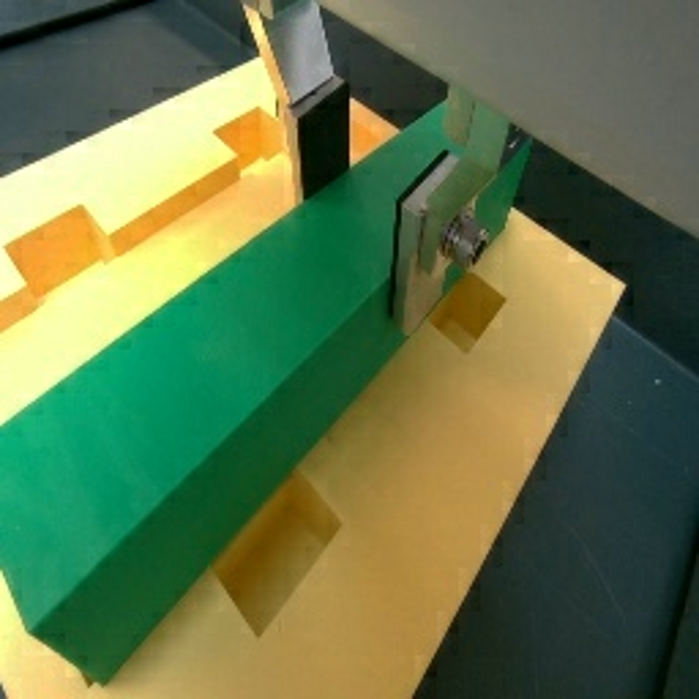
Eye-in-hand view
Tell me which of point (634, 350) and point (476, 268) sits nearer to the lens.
point (476, 268)
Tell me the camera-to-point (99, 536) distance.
around 3.3 in
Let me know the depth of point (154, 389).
around 4.0 in
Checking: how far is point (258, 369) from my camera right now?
around 4.1 in
